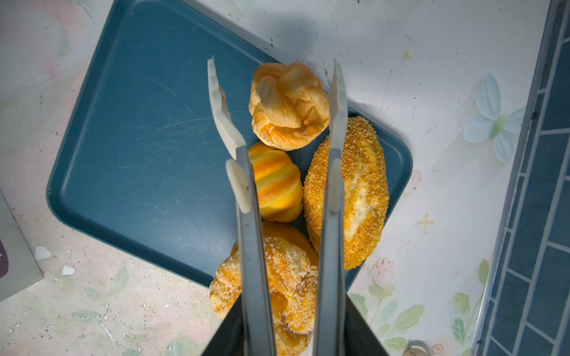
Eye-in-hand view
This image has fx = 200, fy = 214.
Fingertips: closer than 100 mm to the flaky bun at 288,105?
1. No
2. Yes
1.
